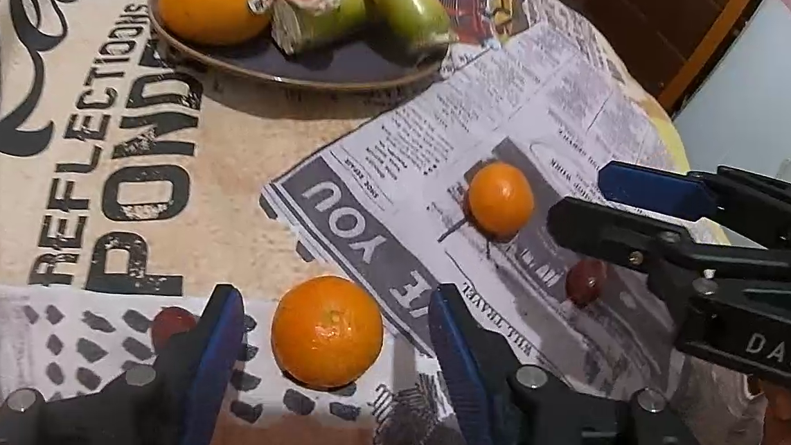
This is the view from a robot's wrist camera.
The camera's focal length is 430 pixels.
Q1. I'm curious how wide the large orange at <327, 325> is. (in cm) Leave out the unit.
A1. 3.6

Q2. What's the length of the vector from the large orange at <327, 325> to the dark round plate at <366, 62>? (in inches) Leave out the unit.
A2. 6.7

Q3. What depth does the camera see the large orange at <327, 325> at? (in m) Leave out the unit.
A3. 0.126

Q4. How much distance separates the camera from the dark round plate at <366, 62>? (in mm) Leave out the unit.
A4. 247

